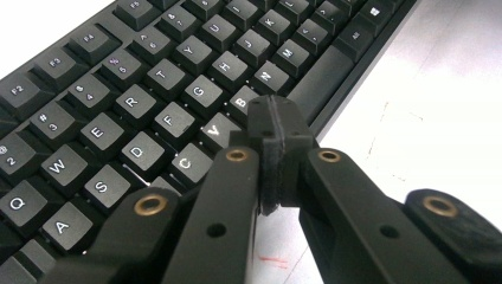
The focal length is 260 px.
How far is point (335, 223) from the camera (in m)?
0.058
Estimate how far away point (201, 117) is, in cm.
11.9
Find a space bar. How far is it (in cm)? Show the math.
Position in the image: (326, 73)
Opposite edges: (307, 73), (332, 93)
Size in the image = √((332 - 307)² + (93 - 73)²) = 32 px
Physical size ≈ 1.6 cm
Distance from the camera = focal length × physical size / size in the image = 260 × 1.6 / 32 = 13.0 cm
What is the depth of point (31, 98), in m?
0.109
